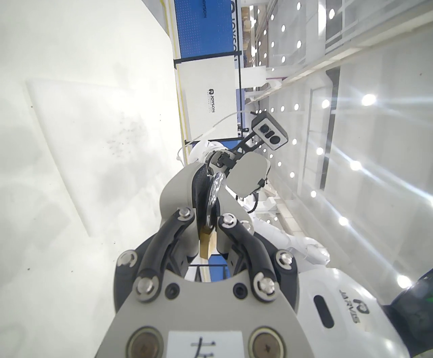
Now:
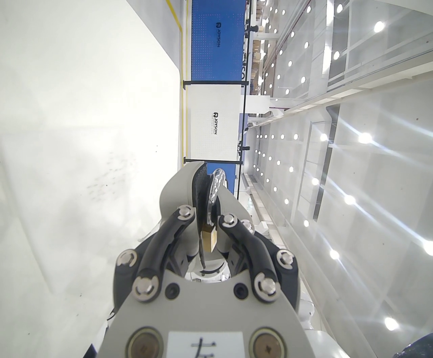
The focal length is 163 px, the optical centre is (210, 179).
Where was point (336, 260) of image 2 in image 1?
[346, 226]
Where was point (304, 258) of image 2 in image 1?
[314, 228]
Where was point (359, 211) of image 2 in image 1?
[366, 176]
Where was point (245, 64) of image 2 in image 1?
[235, 34]
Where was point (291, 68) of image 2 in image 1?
[285, 33]
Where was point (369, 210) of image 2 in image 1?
[376, 173]
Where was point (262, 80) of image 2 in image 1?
[256, 50]
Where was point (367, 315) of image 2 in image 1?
[380, 275]
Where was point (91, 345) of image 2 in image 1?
hidden
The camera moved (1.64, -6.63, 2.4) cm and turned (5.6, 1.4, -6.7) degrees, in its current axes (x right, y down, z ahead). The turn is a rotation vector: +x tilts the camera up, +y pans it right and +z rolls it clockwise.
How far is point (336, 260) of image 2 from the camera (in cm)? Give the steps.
Match in image 1: (346, 226)
Lens distortion: too large to triangulate
Estimated depth ≈ 409.3 cm
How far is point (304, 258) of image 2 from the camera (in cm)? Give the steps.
Match in image 1: (314, 228)
Lens distortion: small
Without the rotation = (314, 228) rotated by (-5.6, -1.4, 6.7) degrees = (305, 257)
Parallax in x = 305 - 304 = 1 px, too small to triangulate
Estimated depth ≈ 506.4 cm
